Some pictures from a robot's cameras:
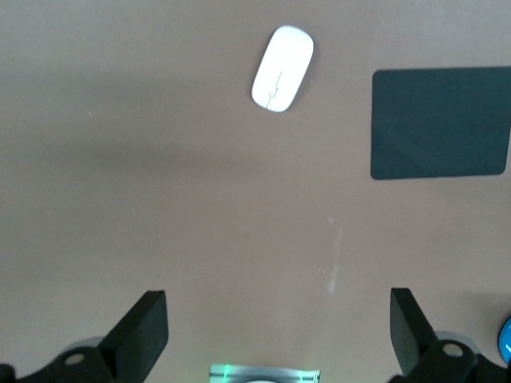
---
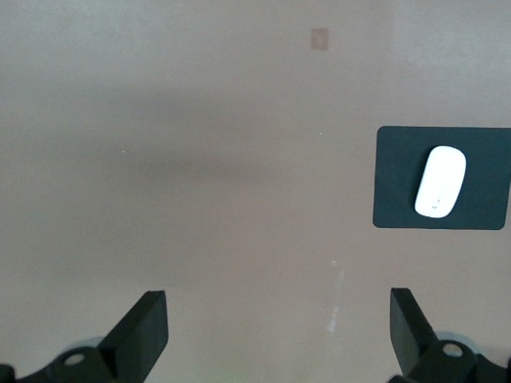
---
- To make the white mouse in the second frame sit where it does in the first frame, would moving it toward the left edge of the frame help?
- yes
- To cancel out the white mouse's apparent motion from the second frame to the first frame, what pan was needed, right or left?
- left
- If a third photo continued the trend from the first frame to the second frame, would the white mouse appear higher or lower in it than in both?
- lower
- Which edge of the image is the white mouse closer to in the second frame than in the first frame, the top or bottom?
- bottom
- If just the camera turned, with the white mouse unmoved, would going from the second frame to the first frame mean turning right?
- yes
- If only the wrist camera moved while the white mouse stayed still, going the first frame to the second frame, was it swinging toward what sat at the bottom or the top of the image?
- the top
